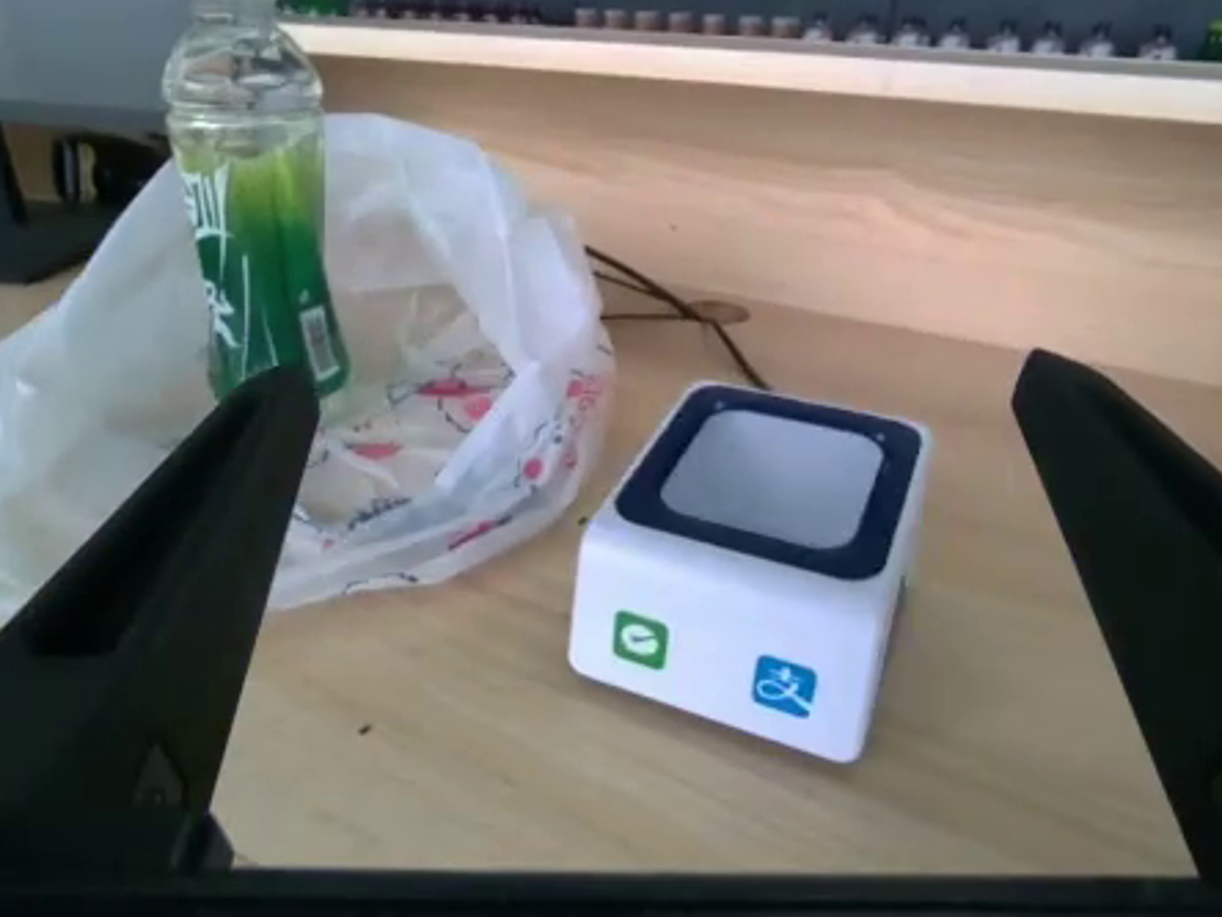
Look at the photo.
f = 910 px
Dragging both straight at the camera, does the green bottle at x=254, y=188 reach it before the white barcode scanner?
no

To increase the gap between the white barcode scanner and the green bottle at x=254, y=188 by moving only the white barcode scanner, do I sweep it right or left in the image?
right

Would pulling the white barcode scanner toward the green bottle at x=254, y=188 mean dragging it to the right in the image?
no

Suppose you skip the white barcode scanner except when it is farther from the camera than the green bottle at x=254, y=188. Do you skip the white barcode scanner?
yes

